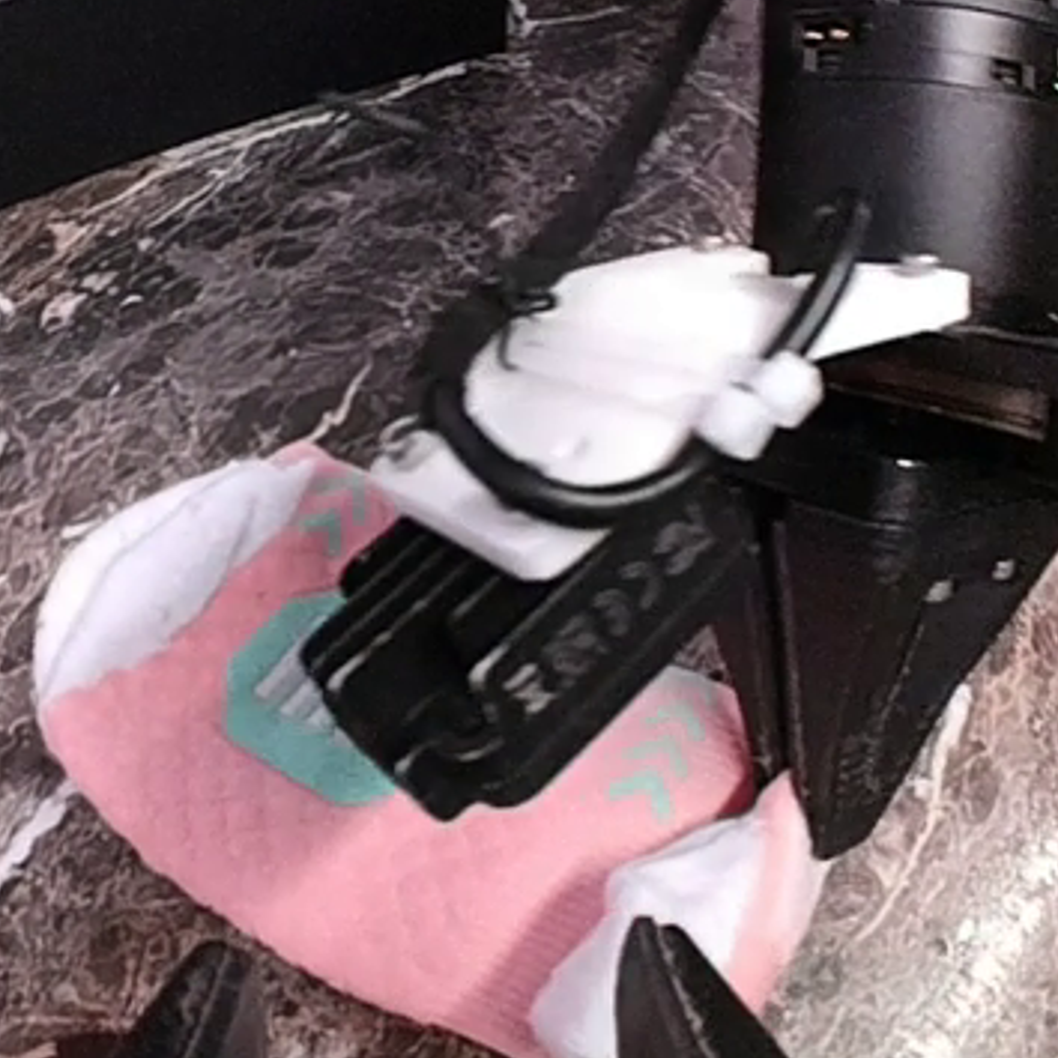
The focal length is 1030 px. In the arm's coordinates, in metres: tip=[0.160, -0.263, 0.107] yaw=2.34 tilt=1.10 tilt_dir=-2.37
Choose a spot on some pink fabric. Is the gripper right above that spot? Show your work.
Pink fabric: at (431, 922)
Going straight down, the gripper lands at: (441, 1055)
Error right in the image ≈ -0.002 m
Error up in the image ≈ 0.024 m
Image right, in the arm's axes = (cos(yaw), sin(yaw)) = (cos(2.34), sin(2.34)) = (-0.696, 0.718)
Image up, in the arm's axes = (-sin(yaw), cos(yaw)) = (-0.718, -0.696)
Move = error right × image right + error up × image up = -0.002 × (-0.696, 0.718) + 0.024 × (-0.718, -0.696) = (-0.016, -0.018) m
Goal = tip + move = (0.160, -0.263) + (-0.016, -0.018) = (0.144, -0.281) m
Length of the move = √((-0.016)² + (-0.018)²) = 0.024 m
Lined up (within 0.02 m)? 0.024 ≥ 0.02, so no
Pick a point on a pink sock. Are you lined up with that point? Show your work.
Pink sock: at (186, 721)
Going straight down, the gripper lands at: (441, 1055)
Error right in the image ≈ -0.050 m
Error up in the image ≈ 0.064 m
Image right, in the arm's axes = (cos(yaw), sin(yaw)) = (cos(2.34), sin(2.34)) = (-0.696, 0.718)
Image up, in the arm's axes = (-sin(yaw), cos(yaw)) = (-0.718, -0.696)
Move = error right × image right + error up × image up = -0.050 × (-0.696, 0.718) + 0.064 × (-0.718, -0.696) = (-0.011, -0.080) m
Goal = tip + move = (0.160, -0.263) + (-0.011, -0.080) = (0.149, -0.343) m
Length of the move = √((-0.011)² + (-0.080)²) = 0.081 m
Lined up (within 0.02 m)? 0.081 ≥ 0.02, so no
